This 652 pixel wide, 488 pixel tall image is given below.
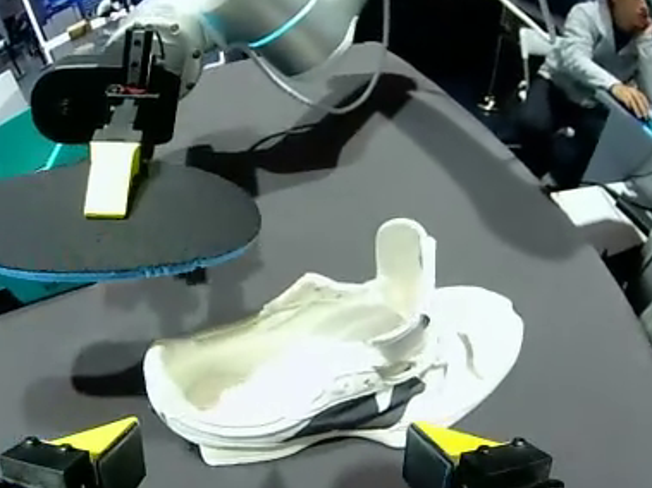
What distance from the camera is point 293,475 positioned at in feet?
0.777

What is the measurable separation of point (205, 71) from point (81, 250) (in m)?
0.813

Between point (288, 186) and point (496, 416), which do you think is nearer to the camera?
point (496, 416)

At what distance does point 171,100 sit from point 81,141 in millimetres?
78

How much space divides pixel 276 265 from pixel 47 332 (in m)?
0.284

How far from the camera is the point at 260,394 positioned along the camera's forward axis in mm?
201

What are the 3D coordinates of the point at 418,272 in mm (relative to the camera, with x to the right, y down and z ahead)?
(44, 13, 168)

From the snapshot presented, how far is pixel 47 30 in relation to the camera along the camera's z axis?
3742 mm

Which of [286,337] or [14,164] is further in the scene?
[14,164]

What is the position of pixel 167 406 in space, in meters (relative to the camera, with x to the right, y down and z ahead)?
(-0.094, 0.095, 0.186)

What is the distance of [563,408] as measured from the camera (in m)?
0.258

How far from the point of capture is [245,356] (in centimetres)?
21.6

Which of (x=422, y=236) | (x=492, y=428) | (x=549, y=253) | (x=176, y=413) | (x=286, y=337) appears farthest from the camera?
(x=549, y=253)

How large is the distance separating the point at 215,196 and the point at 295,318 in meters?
0.094

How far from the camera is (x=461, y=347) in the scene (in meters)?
0.239

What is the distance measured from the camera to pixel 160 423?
0.860ft

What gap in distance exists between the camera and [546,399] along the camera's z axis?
266mm

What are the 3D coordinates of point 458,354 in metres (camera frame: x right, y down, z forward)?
(0.095, 0.075, 0.237)

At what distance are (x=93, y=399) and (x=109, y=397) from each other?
0.019m

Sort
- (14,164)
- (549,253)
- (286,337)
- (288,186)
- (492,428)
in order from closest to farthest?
(286,337)
(492,428)
(549,253)
(288,186)
(14,164)

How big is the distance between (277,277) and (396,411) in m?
0.188

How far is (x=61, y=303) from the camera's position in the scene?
349 millimetres
